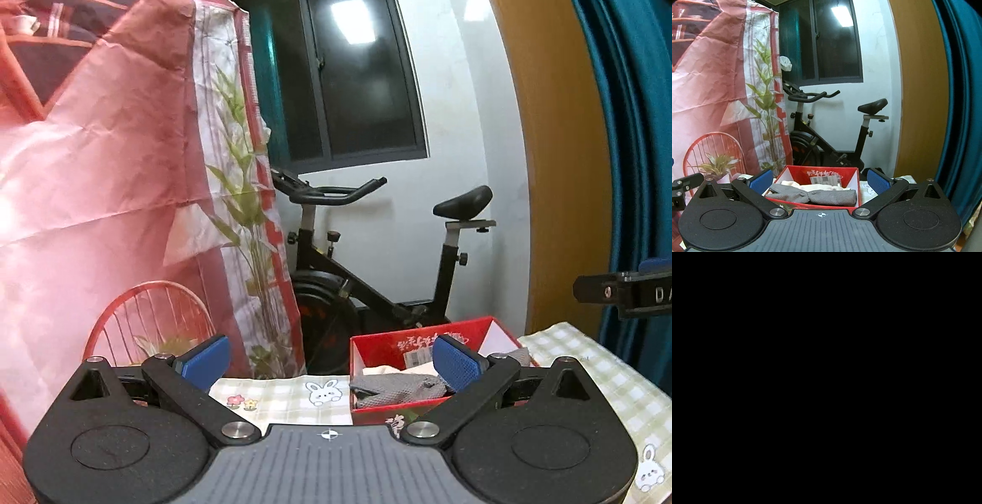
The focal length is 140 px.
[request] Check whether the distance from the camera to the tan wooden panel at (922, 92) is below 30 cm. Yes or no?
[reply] no
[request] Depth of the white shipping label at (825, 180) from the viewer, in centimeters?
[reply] About 60.7 cm from the camera.
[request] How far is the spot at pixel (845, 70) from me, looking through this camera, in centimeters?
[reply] Its depth is about 143.7 cm.
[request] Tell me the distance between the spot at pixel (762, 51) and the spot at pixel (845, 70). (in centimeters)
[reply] About 90.0 cm, straight-line.
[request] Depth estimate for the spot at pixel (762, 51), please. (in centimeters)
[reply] I'd say 86.4 cm.
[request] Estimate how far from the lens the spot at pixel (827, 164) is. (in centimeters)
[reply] That's 137.9 cm.
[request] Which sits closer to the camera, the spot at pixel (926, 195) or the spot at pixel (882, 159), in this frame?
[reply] The spot at pixel (926, 195) is nearer the lens.
